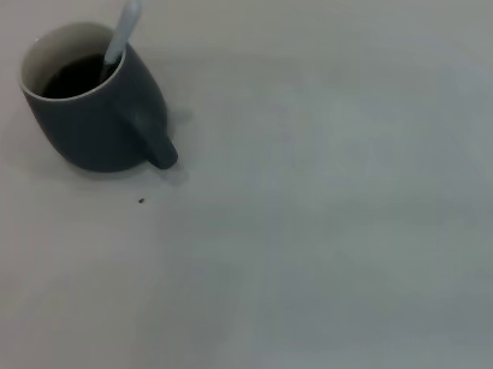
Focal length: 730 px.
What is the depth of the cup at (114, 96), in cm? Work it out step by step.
Physical span ≈ 9.2 cm
Edge pixels: (46, 135), (151, 76)
Apparent span = sqrt((151 - 46)^2 + (135 - 76)^2) = 120 px
Distance from the camera = focal length * physical span / apparent span = 730 * 9.2 / 120 = 56.0 cm
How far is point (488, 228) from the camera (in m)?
0.553
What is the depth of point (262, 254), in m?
0.554
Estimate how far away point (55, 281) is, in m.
0.554
